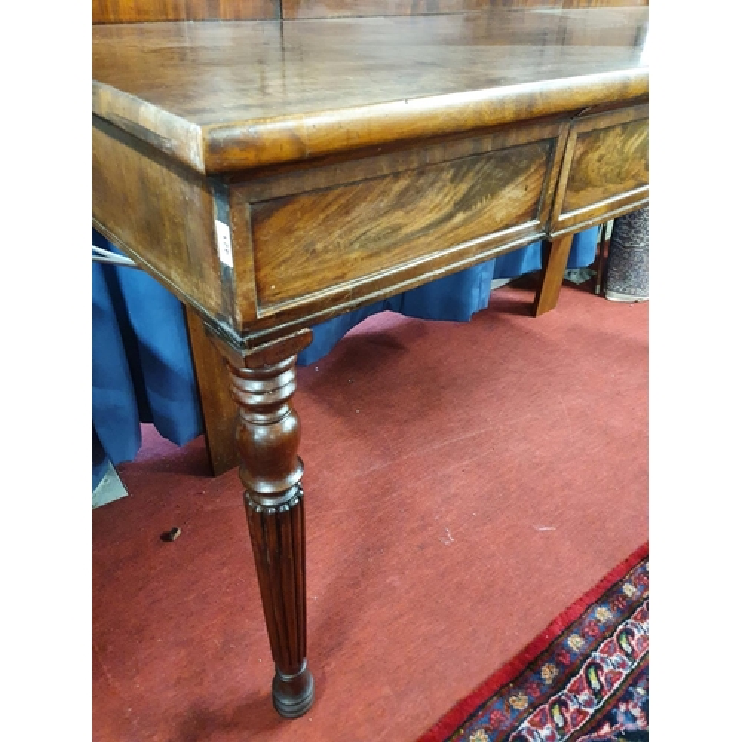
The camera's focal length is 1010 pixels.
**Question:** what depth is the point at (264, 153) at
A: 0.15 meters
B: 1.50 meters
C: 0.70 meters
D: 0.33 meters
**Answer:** B

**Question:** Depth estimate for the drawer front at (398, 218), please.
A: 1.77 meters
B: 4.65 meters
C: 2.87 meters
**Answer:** A

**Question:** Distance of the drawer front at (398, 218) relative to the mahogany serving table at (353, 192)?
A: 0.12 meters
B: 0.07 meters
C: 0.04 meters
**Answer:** A

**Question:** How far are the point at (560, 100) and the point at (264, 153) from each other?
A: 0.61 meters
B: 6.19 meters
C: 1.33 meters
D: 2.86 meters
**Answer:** A

